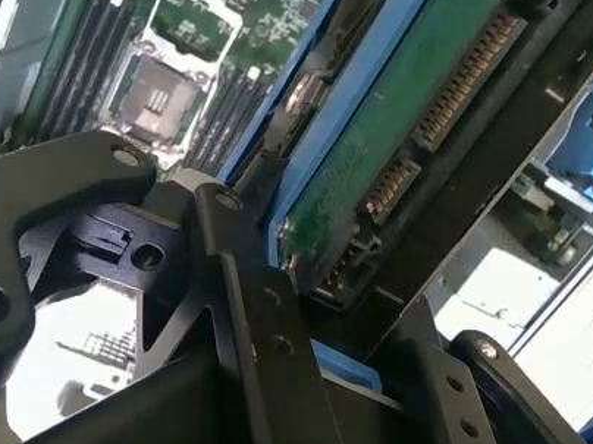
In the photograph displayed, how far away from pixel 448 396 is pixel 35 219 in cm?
7.0

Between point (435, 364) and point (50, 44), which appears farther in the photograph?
point (50, 44)

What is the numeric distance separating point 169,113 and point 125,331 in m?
0.246

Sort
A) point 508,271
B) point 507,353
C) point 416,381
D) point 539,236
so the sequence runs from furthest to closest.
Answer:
point 539,236
point 508,271
point 507,353
point 416,381

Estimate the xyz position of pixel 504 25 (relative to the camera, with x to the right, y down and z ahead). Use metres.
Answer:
(0.035, -0.033, 0.098)

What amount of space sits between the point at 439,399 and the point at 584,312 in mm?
516

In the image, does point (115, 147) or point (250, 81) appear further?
point (250, 81)

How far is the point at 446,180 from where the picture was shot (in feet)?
0.344

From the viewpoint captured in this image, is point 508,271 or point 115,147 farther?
point 508,271

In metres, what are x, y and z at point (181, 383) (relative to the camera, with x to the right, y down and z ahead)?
(-0.016, 0.022, 0.079)

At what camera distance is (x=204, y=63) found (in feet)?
1.570

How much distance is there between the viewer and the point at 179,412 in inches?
2.94

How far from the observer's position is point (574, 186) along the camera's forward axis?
39.6cm

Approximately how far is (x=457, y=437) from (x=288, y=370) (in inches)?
1.12

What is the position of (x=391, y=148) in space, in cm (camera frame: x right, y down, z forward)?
(1.7, -1.3, 10.7)

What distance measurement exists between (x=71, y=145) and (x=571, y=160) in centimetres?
38.2

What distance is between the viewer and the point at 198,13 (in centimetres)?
46.3

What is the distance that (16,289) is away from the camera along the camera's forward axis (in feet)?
0.232

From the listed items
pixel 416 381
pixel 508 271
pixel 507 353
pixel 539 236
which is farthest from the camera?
pixel 539 236

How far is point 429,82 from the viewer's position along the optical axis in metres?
0.105

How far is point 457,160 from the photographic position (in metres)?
0.103

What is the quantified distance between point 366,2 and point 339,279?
0.255 feet

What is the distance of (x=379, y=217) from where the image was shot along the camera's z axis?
0.355ft
